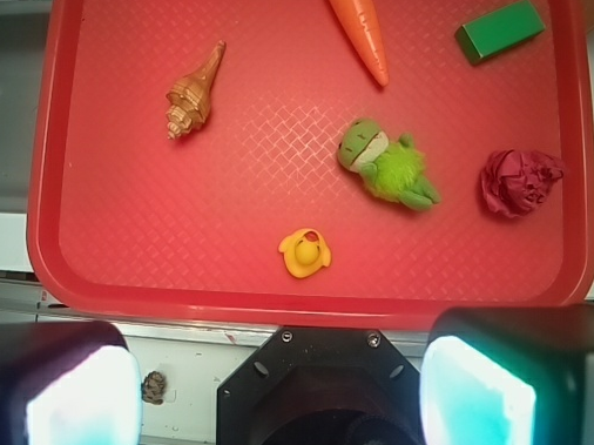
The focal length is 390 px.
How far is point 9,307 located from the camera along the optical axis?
25.7 cm

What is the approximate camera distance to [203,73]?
0.839 feet

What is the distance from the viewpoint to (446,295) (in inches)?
10.57

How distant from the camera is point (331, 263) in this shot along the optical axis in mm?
265

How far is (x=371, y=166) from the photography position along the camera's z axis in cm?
24.5

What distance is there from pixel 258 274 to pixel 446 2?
24.5 centimetres

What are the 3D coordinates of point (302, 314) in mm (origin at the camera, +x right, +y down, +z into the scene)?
(3, 58, 249)

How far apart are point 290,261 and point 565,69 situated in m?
0.250

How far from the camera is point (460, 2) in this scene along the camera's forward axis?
286 millimetres

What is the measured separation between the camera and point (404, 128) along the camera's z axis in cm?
27.4

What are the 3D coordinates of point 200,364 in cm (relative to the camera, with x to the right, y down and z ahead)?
(-6.5, 9.6, 25.9)

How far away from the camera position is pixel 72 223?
256mm

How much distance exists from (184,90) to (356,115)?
0.119 m

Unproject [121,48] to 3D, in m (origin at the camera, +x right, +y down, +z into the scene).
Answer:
(-0.128, -0.127, 0.266)

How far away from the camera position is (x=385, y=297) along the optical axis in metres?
0.266

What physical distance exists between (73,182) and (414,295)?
0.249m

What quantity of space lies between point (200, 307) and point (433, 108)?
0.692ft

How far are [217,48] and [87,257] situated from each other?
0.172 meters
